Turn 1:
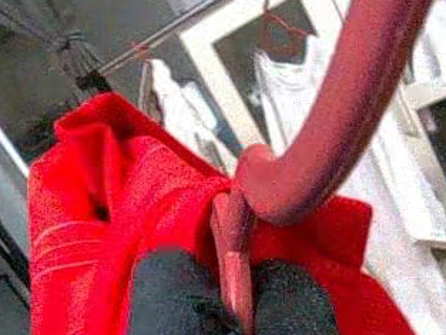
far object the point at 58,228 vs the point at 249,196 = the point at 58,228
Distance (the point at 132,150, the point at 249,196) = 10.6 cm
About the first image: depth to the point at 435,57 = 88.5 cm
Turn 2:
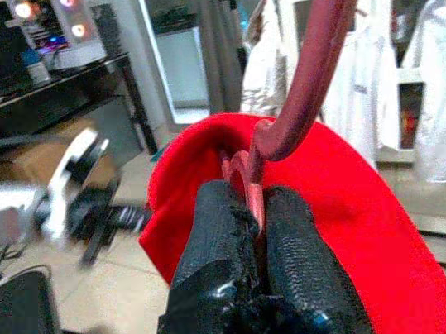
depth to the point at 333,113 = 94.0 cm
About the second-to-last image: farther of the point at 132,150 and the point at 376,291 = the point at 132,150
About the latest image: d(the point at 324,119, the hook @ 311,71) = 98.0 cm
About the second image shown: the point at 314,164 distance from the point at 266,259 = 5.6 cm
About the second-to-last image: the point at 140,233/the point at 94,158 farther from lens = the point at 94,158
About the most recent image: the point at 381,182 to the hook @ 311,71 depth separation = 6.3 cm
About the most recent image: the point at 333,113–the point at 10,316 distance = 99.1 cm
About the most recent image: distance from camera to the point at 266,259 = 7.0 cm
